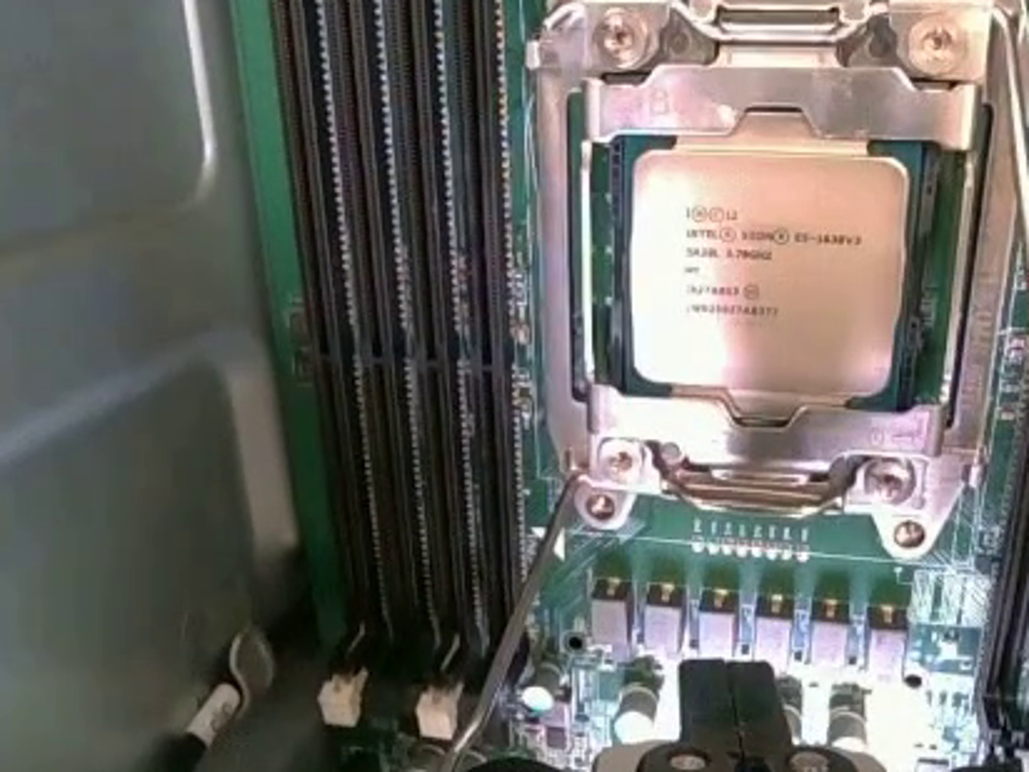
Side to side, the width of the cpu is about 4.5 cm.
The distance from the socket seen at (x=565, y=308) to the cpu seen at (x=765, y=268) is 3.6 cm.
